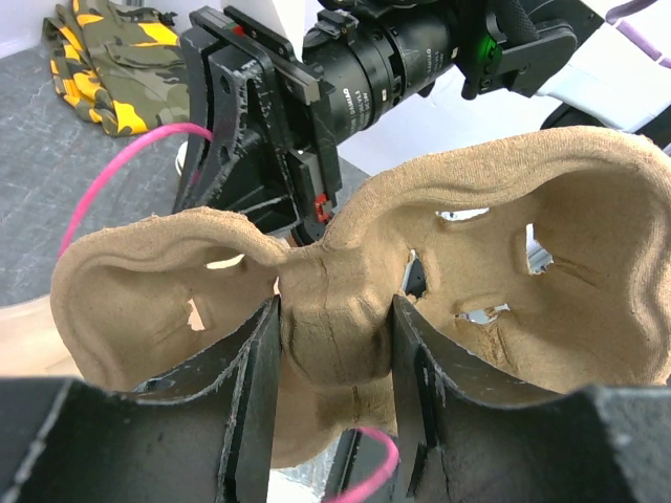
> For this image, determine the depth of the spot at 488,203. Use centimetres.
about 11.4 centimetres
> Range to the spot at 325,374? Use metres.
about 0.136 metres
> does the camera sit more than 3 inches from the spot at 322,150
yes
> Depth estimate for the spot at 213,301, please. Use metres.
about 0.161 metres
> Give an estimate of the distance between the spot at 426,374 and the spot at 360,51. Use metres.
about 0.167 metres
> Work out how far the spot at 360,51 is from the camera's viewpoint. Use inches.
about 7.8 inches
